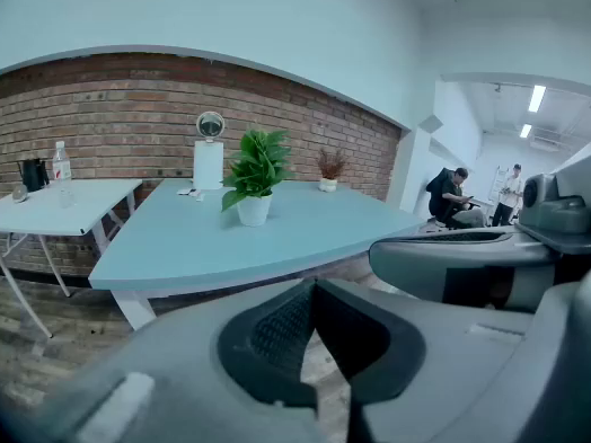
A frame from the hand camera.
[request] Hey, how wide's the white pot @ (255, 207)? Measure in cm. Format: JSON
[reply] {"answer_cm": 7.7}
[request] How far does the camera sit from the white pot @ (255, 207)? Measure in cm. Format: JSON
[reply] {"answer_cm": 43.9}
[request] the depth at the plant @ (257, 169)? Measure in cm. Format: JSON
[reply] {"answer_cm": 39.6}
